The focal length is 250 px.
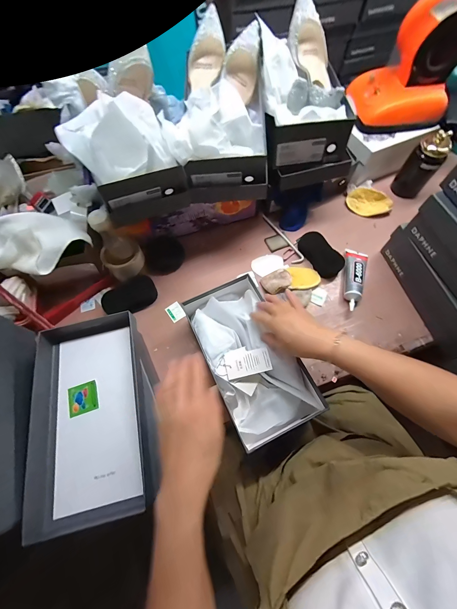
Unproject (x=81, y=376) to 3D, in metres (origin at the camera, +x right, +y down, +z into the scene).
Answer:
(-0.279, 0.136, 0.480)

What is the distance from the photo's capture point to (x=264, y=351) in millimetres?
466

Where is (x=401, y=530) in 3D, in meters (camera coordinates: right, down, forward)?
(0.145, 0.189, 0.212)

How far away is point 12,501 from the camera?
0.335m

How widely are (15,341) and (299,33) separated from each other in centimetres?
82.2

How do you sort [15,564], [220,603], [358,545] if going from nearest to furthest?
[358,545], [220,603], [15,564]

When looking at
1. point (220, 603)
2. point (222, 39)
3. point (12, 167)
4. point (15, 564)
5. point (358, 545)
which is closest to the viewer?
point (358, 545)

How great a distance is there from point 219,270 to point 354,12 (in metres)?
0.841

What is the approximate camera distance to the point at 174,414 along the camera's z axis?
0.296 m

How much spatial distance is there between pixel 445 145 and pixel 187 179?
0.607 m

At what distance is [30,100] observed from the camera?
605 mm

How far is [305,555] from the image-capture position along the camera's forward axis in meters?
0.244

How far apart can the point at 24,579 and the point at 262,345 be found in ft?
4.916

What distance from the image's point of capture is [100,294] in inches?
24.82

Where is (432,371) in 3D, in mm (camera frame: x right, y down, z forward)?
(254, 83, 314)

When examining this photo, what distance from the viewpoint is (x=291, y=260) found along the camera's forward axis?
2.132ft

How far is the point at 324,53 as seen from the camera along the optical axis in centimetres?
56.4

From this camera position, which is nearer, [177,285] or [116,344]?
[116,344]

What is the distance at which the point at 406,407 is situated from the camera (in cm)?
33.3

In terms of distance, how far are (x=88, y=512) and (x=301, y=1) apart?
1.028m

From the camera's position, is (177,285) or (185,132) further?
(177,285)

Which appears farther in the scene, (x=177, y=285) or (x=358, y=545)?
(x=177, y=285)

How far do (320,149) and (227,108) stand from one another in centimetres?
22.3
